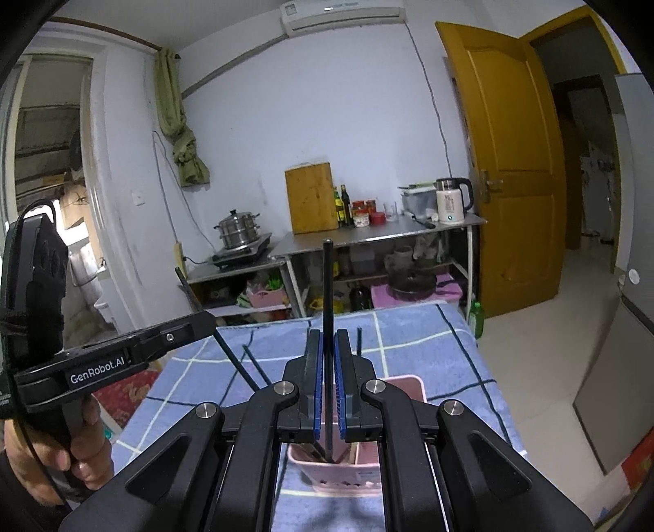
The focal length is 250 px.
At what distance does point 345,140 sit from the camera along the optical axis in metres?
1.476

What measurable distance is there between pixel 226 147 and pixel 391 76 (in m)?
1.260

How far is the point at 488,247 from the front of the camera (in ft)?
4.203

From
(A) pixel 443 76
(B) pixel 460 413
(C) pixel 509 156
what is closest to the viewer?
(B) pixel 460 413

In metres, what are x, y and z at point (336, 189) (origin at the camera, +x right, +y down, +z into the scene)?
(0.074, -0.567, 1.594)

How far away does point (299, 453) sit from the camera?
23.1 cm

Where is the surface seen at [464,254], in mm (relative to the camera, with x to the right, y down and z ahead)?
(860, -128, 1391)

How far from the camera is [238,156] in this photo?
1.560 m

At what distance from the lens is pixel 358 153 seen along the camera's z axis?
1.501 meters

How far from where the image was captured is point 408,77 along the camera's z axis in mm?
1237

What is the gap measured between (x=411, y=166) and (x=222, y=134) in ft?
4.390

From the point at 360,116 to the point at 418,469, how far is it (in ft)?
5.738

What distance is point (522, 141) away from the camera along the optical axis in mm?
1002

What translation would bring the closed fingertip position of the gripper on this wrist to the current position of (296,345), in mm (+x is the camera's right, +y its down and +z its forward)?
(-70, 132, 456)

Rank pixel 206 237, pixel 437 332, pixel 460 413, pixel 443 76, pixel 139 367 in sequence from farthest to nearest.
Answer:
pixel 206 237 → pixel 443 76 → pixel 437 332 → pixel 139 367 → pixel 460 413

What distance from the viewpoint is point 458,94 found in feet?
4.044

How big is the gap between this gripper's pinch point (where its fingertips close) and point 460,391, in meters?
0.351

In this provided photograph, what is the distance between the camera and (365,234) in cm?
134.9

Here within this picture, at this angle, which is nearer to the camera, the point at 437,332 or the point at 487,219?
the point at 437,332

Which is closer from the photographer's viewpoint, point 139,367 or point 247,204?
point 139,367

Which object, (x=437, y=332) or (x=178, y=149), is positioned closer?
(x=437, y=332)

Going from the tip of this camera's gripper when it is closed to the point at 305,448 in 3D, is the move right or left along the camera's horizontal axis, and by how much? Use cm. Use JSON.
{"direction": "left", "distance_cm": 2.3}

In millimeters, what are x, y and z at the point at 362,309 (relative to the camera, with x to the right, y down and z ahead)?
(258, 236, 1737)

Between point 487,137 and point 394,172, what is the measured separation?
671mm

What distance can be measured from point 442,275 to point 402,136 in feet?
3.094

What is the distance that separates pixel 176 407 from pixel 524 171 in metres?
1.914

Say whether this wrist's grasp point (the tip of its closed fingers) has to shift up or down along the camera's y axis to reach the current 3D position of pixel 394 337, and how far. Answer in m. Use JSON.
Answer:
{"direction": "down", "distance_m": 0.102}
